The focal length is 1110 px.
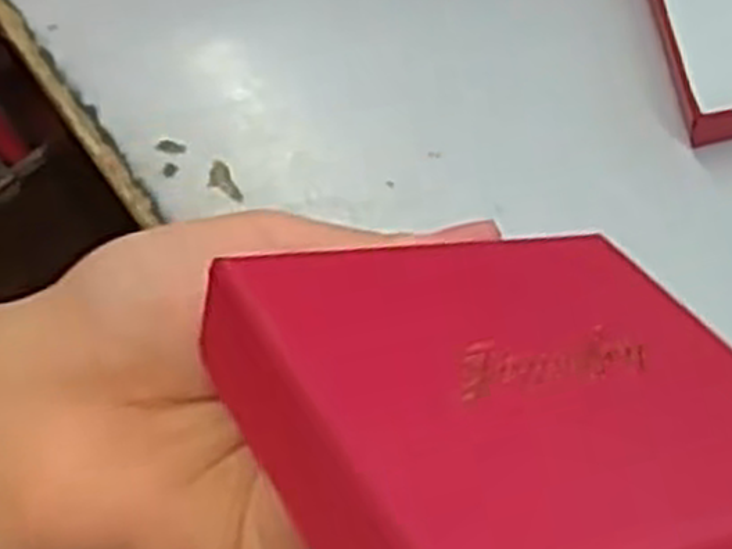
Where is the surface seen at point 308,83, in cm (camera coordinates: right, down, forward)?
(-1.8, -6.4, 38.0)

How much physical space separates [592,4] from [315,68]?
0.10 metres

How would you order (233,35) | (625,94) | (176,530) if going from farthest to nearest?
(233,35), (625,94), (176,530)

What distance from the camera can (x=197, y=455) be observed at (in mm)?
216

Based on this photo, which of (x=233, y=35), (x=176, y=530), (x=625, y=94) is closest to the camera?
(x=176, y=530)

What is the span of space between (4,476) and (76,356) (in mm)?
25

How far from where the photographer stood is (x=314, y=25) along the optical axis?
0.39m

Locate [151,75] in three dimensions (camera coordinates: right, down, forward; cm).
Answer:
(-7.0, -6.6, 38.5)

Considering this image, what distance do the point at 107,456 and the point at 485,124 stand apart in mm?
188

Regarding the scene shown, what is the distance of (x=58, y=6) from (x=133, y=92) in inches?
1.64

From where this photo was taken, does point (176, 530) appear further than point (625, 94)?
No

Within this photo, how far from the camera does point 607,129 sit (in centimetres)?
34.5

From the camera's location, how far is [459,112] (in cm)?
36.4

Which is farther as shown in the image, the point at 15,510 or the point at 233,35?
the point at 233,35

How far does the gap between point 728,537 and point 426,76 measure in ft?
0.78

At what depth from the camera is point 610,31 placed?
355mm

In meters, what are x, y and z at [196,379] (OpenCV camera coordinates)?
(-0.031, 0.020, 0.219)

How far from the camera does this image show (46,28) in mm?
392

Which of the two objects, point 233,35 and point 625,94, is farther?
point 233,35

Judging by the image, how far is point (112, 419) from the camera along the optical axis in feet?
0.71

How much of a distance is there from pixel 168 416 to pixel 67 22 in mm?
215

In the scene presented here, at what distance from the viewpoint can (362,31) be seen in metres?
0.38

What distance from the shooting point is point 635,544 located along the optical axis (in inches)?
6.14
